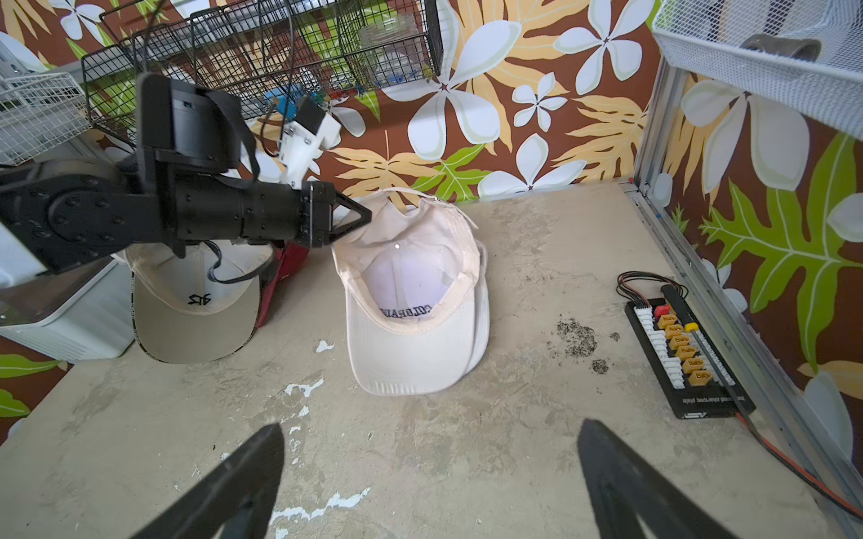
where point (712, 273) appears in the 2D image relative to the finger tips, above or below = above
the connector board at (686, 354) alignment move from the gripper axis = 29 centimeters to the right and 15 centimeters down
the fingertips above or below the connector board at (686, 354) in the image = below
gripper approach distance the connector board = 21 centimeters
